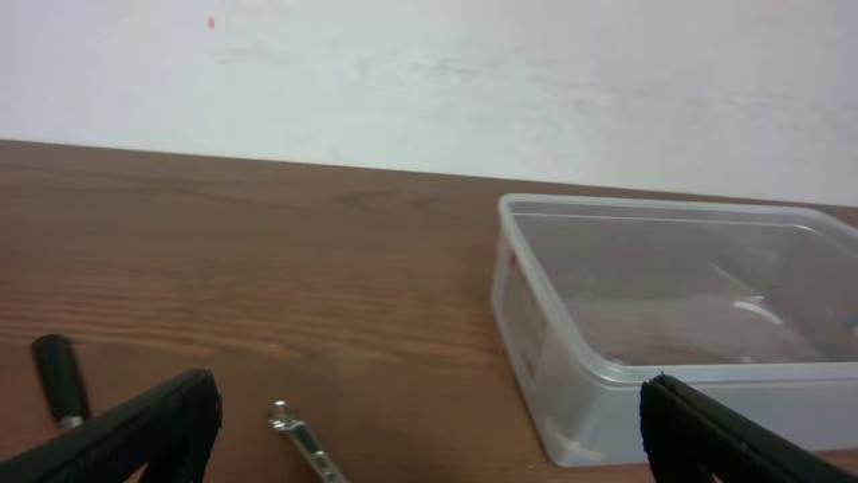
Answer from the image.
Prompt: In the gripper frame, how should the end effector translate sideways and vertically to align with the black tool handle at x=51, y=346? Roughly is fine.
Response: left: 25 cm / down: 12 cm

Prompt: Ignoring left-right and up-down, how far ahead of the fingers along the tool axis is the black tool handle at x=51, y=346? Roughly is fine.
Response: 15 cm

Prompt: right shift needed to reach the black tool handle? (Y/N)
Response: N

